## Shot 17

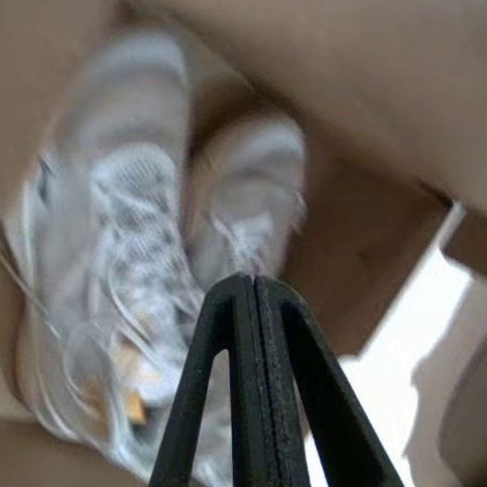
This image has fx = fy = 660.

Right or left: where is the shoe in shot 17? Left.
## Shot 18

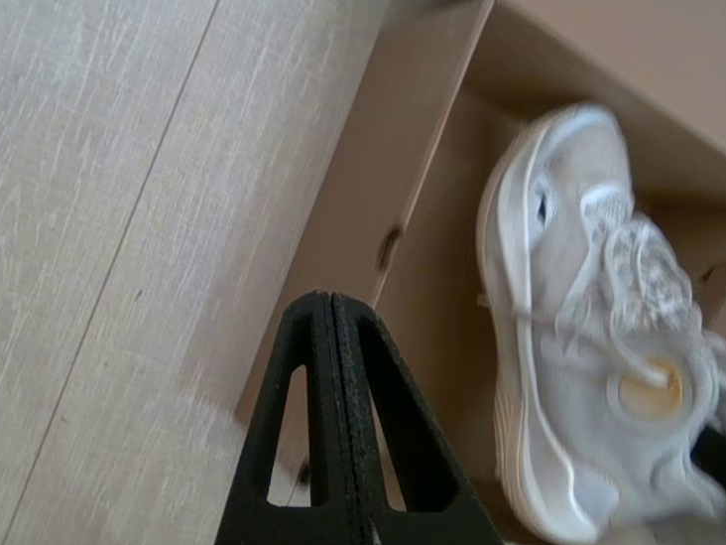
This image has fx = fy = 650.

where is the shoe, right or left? Right.
